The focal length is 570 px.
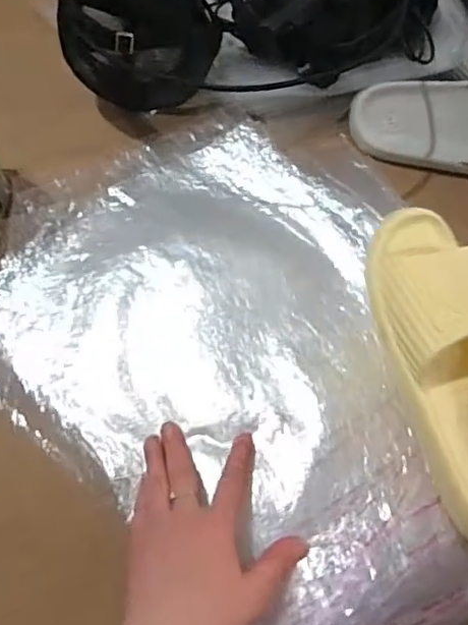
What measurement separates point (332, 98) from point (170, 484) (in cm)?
46.5

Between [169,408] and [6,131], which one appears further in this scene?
[6,131]

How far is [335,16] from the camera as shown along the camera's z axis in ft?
2.12

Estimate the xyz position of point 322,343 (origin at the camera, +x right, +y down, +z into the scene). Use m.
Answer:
(0.085, 0.028, 0.533)

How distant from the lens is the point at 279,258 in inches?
22.36

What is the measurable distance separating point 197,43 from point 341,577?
1.889ft

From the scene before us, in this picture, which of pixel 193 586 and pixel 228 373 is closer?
pixel 193 586

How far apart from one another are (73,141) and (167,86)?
8.52 inches

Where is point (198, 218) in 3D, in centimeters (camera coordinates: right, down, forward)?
(-3.3, -9.8, 59.1)

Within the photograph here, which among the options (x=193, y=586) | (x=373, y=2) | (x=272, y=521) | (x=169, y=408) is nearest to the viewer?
(x=193, y=586)

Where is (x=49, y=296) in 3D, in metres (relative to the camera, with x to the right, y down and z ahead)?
(-0.166, -0.017, 0.562)

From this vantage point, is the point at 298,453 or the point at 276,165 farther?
the point at 276,165

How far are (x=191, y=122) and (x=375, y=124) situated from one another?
0.715ft

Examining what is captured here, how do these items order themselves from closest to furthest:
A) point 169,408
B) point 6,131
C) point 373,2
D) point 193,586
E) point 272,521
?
point 193,586 → point 272,521 → point 169,408 → point 373,2 → point 6,131

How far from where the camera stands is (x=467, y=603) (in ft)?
1.44

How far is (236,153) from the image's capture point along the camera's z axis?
623mm

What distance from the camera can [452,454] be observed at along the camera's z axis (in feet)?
1.29

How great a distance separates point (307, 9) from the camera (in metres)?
0.65

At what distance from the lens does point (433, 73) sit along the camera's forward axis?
2.108 feet

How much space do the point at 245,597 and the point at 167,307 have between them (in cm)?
25.5

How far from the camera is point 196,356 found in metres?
0.53

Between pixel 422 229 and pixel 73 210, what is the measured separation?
0.35 m

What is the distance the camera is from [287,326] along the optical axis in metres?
0.54
